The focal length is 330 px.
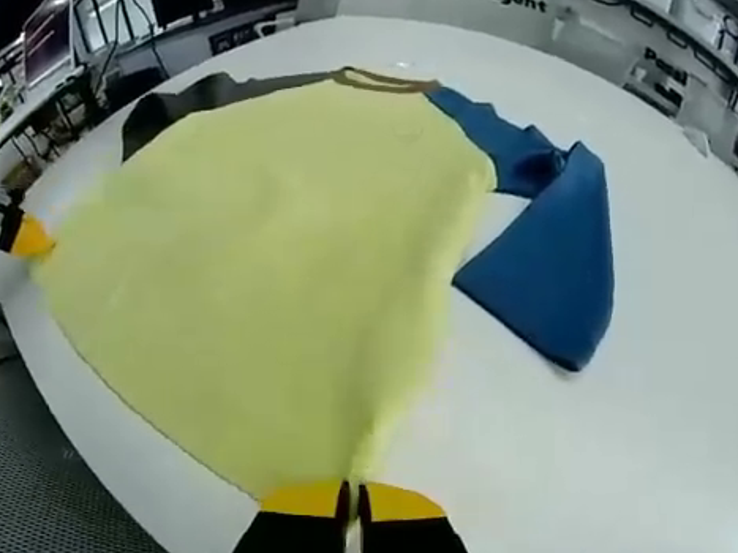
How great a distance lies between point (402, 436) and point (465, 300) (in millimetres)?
80

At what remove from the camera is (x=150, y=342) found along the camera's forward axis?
0.156m

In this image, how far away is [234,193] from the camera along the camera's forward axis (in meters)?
0.231

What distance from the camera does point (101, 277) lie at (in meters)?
0.187

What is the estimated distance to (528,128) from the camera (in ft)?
0.994

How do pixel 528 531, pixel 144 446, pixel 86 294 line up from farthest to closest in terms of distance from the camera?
pixel 86 294, pixel 144 446, pixel 528 531

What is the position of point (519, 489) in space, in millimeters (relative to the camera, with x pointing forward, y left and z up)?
(114, -69, -90)

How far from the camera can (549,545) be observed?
0.314ft

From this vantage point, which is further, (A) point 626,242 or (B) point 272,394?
(A) point 626,242

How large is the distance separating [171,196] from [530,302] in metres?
0.273

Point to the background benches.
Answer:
[236, 38]

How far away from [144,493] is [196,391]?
6.1 cm

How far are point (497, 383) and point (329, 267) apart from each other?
0.108 meters

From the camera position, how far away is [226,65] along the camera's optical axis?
1.676 feet

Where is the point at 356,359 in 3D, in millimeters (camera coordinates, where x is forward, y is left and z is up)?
(151, 6, -38)

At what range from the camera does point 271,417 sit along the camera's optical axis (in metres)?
0.134

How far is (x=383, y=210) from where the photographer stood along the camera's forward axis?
8.43 inches
